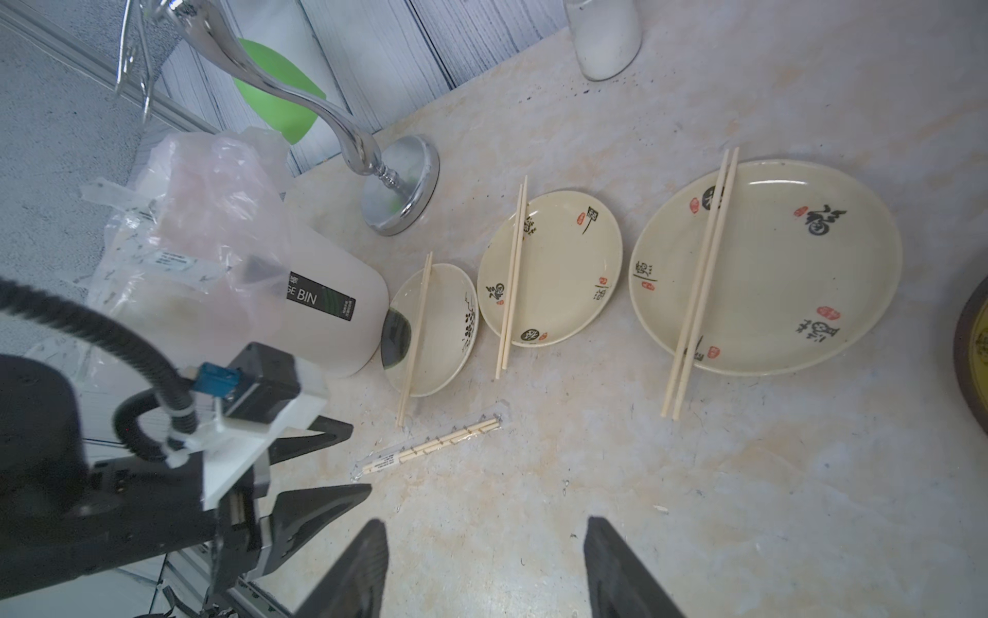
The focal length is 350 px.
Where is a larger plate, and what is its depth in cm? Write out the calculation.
Location: (775, 299)
Opposite edges: (718, 170), (798, 369)
Span in pixels = √((798 - 718)² + (369 - 170)²) = 214 px
Physical span ≈ 15.2 cm
Distance = focal length × physical span / span in pixels = 350 × 15.2 / 214 = 24.9 cm
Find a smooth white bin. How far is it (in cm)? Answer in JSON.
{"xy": [348, 348], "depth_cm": 42.8}
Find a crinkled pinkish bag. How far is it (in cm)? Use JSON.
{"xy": [204, 214], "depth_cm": 27.0}
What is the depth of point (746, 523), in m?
0.221
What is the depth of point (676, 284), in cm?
27.5
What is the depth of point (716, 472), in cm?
23.6
